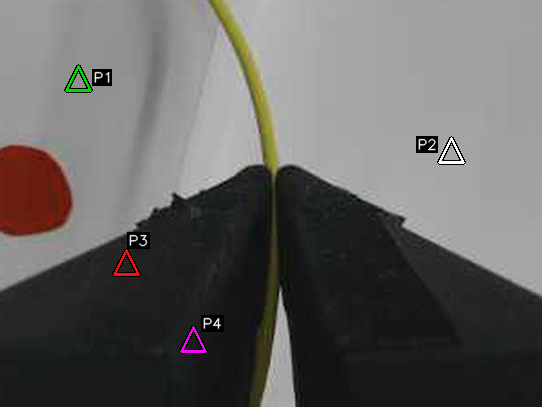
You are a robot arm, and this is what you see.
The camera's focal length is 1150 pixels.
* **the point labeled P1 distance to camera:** 19.0cm.
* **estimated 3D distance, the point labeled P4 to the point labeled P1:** 11.0cm.
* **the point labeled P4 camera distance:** 8.8cm.
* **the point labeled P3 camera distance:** 10.4cm.
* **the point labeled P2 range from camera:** 22.3cm.
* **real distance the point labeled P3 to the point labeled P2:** 13.0cm.
